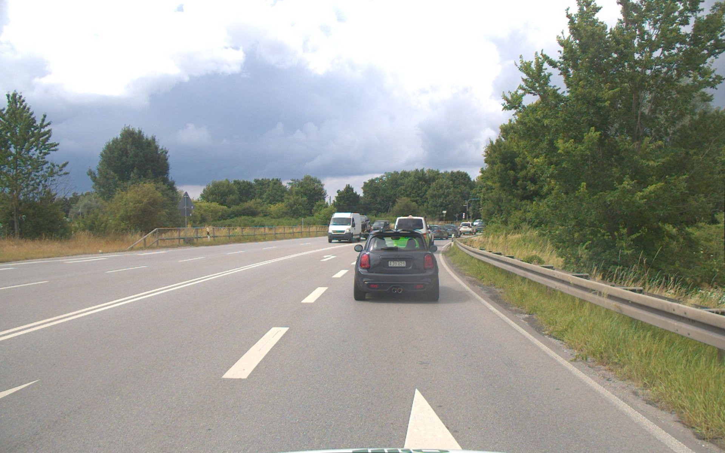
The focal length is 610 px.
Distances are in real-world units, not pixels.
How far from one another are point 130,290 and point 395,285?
6.49 m

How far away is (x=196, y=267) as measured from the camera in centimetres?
2140

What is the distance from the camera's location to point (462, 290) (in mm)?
14428

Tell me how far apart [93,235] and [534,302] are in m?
40.4

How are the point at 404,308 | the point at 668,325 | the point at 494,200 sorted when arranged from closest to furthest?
the point at 668,325 → the point at 404,308 → the point at 494,200

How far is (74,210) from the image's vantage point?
1698 inches

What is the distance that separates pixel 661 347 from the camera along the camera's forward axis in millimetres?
6552

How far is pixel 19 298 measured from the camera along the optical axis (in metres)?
12.2

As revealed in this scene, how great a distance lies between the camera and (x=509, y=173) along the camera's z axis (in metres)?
45.1

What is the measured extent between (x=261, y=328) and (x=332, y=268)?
12746mm

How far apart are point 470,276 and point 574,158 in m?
5.72

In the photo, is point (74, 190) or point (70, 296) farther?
point (74, 190)

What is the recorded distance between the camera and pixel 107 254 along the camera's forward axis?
97.6 feet

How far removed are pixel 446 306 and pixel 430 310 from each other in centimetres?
62

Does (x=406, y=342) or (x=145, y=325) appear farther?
(x=145, y=325)

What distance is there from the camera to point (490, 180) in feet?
163

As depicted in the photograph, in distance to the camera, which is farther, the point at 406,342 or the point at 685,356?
the point at 406,342

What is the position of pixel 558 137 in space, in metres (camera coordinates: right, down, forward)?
(4.75, -2.03, 15.27)

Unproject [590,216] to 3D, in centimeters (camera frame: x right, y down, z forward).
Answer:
(541, -14, 1487)

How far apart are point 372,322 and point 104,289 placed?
24.9 feet

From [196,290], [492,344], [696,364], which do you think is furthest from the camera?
[196,290]

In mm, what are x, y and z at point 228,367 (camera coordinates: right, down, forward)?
(-1530, 1506, 6667)

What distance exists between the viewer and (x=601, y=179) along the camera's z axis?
15.9 meters
